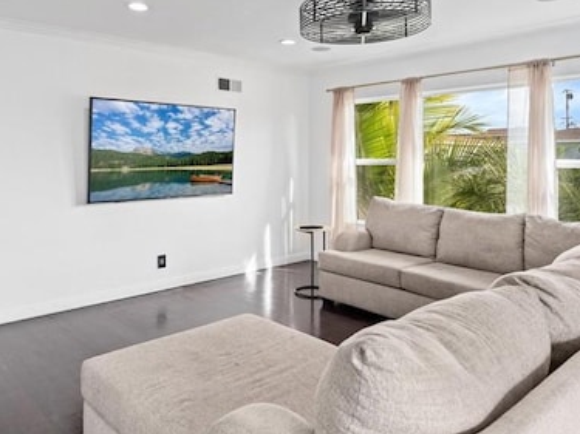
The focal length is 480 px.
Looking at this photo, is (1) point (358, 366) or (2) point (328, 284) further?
(2) point (328, 284)

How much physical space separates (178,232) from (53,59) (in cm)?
205

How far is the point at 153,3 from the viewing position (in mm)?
3229

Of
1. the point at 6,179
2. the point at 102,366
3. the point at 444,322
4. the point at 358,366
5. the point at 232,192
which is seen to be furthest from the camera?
the point at 232,192

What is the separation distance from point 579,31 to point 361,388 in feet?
13.7

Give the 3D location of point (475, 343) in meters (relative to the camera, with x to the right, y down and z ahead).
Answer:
(0.43, 0.29, 1.20)

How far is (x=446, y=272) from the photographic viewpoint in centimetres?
393

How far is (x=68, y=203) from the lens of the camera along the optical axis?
160 inches

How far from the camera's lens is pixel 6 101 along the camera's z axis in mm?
3603

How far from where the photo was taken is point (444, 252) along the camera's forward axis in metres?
4.29

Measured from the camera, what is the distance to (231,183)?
5.33 meters

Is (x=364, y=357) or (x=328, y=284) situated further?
(x=328, y=284)

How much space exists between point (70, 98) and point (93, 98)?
7.9 inches

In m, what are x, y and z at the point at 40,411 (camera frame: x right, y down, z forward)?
(-1.32, 1.03, 2.53)

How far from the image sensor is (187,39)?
4232mm

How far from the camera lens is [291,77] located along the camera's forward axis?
5924 mm

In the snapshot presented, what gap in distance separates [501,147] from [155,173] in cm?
328

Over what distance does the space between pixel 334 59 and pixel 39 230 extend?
3539 millimetres

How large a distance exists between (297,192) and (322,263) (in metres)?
1.86

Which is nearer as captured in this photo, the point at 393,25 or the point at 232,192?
the point at 393,25

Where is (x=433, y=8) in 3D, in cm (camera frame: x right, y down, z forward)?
(106, -156, 355)

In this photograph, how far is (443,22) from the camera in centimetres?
391

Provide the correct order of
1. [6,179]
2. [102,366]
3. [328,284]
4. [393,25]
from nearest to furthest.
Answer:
[102,366] → [393,25] → [6,179] → [328,284]
